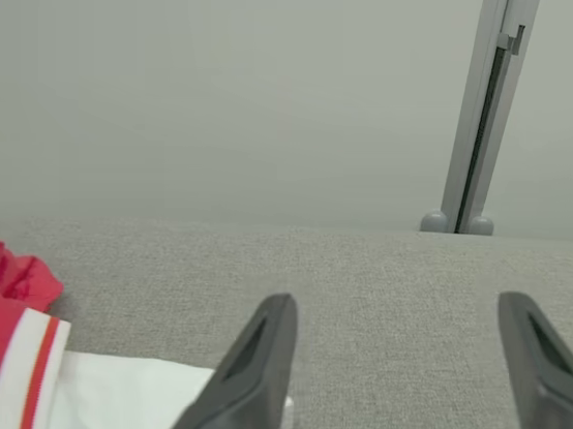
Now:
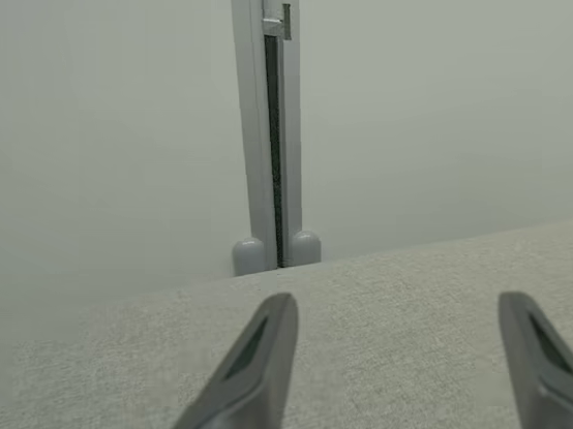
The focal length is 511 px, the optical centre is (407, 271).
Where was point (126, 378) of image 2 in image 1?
[402, 275]
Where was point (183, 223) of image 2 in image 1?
[393, 187]
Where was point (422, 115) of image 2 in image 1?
out of view
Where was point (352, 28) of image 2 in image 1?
[570, 51]
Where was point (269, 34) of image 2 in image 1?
[501, 46]
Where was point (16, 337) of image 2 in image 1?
[325, 235]
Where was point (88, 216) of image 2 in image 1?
[328, 167]
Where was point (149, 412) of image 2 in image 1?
[421, 296]
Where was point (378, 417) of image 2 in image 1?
[567, 337]
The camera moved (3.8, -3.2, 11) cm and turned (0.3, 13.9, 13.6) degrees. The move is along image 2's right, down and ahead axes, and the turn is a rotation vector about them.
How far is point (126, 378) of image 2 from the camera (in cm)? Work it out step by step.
Match in image 1: (402, 275)
Lens distortion: small
Without the rotation = (402, 275) rotated by (-0.3, -13.9, -13.6) degrees = (278, 294)
Parallax in x = 278 − 126 = 152 px
Pixels from centre = 278 − 407 = -129 px
Depth = (focal length × move right − pixels from centre × move ahead) ÷ parallax = (511 × 3.8 − (-129) × 11) ÷ 152 = (1941.8 − (-1419)) ÷ 152 = 3360.8 ÷ 152 = 22.1 cm
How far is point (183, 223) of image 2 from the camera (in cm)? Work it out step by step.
Match in image 1: (393, 187)
Lens distortion: small
Without the rotation = (393, 187) rotated by (-0.3, -13.9, -13.6) degrees = (247, 207)
Parallax in x = 247 − 183 = 64 px
Pixels from centre = 247 − 407 = -160 px
Depth = (focal length × move right − pixels from centre × move ahead) ÷ parallax = (511 × 3.8 − (-160) × 11) ÷ 64 = (1941.8 − (-1760)) ÷ 64 = 3701.8 ÷ 64 = 57.8 cm
